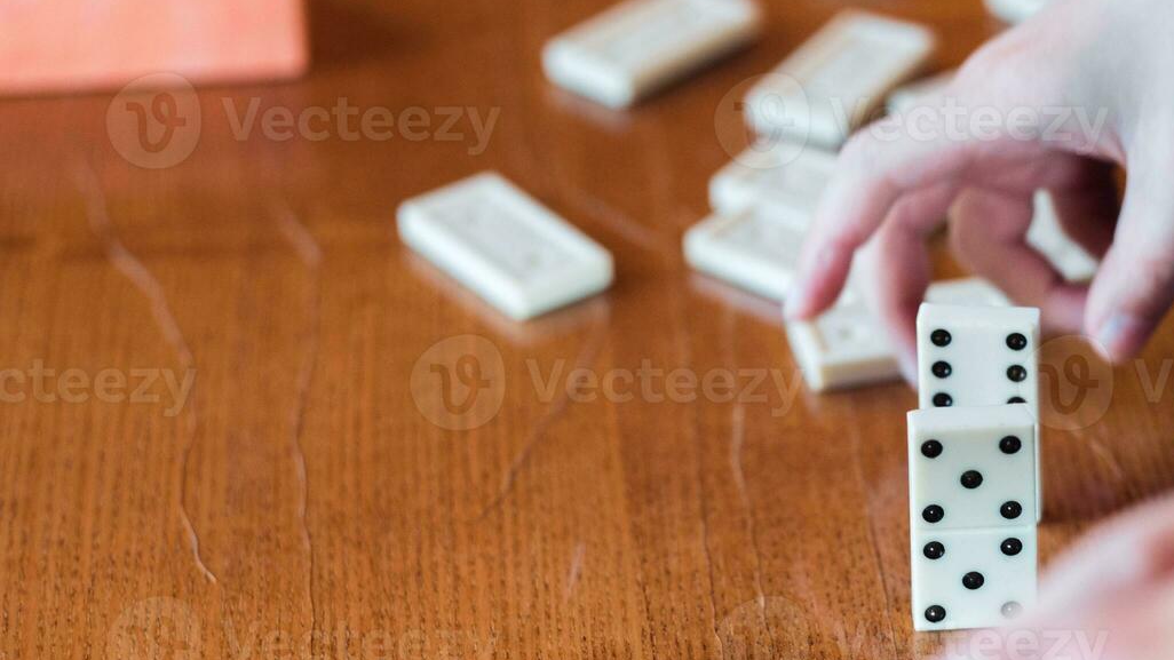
The distance between the lens and the blurred domino in background at (505, 247) is 48 cm.
The distance between the lens and the surface at (201, 551) is 42 cm.
The distance between the lens and the surface at (745, 326) is 47 cm.
The distance between the lens and the surface at (1007, 469) is 40 cm.
The distance between the lens and the surface at (260, 324) is 46 cm.
distance from the blurred domino in background at (505, 247) to the surface at (745, 326) is roughly 5 cm
